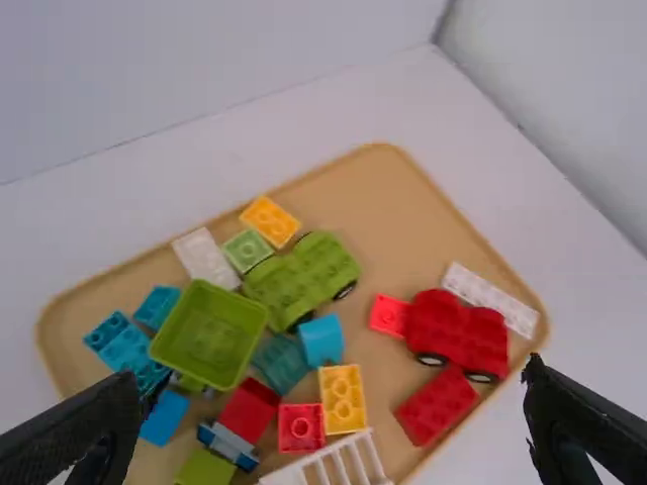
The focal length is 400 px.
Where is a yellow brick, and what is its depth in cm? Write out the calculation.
Position in the image: (343, 399)
Endpoints: (338, 366), (346, 433)
Size in the image = sqrt((346 - 338)**2 + (433 - 366)**2) = 67 px
True size ~ 4.8 cm
Distance from the camera = focal length * true size / size in the image = 400 * 4.8 / 67 = 28.7 cm
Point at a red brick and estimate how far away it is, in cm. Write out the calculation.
Position in the image: (300, 427)
Endpoints: (277, 428), (324, 428)
Size in the image = 324 - 277 = 47 px
True size ~ 3.3 cm
Distance from the camera = focal length * true size / size in the image = 400 * 3.3 / 47 = 28.1 cm
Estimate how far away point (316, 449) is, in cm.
27.8
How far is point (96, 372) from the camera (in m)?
0.290
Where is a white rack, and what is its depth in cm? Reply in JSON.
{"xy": [328, 467], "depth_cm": 27.8}
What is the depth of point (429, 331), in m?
0.321
